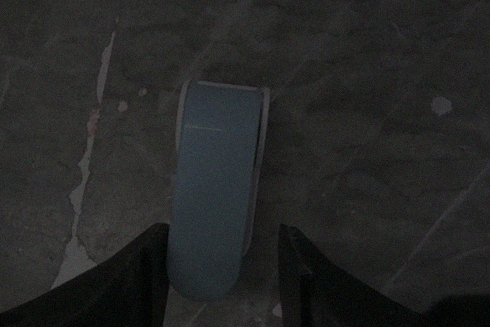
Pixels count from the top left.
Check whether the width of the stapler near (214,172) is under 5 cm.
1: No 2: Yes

2

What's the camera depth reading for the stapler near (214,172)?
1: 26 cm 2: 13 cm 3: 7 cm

2

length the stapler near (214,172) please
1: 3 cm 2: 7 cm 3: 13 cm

2

